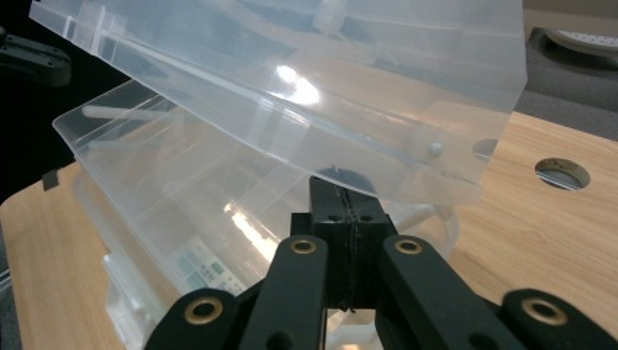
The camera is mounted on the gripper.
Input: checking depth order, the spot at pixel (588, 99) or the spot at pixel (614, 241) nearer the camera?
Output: the spot at pixel (614, 241)
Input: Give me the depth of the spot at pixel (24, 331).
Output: ~12.3 in
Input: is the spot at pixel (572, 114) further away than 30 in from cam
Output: yes
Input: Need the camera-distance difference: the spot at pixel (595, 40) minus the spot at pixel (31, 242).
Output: ~39.3 in
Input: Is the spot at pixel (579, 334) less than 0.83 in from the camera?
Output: no
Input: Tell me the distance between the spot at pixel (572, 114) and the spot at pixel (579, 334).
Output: ~63.4 in
